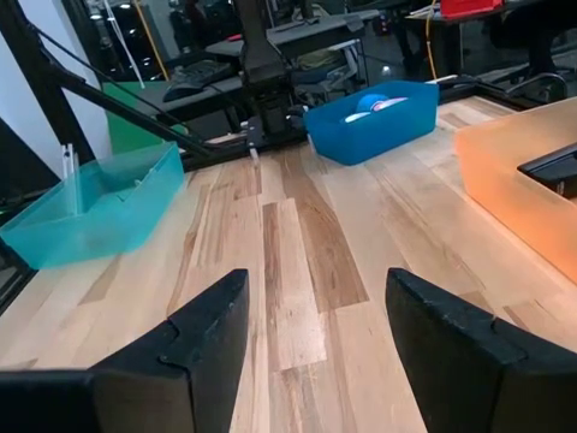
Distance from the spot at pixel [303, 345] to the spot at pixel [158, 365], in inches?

around 9.9 inches

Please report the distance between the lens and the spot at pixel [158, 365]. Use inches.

around 2.3 inches

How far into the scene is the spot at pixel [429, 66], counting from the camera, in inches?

around 102.5 inches

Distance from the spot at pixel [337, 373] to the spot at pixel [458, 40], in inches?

around 105.5 inches

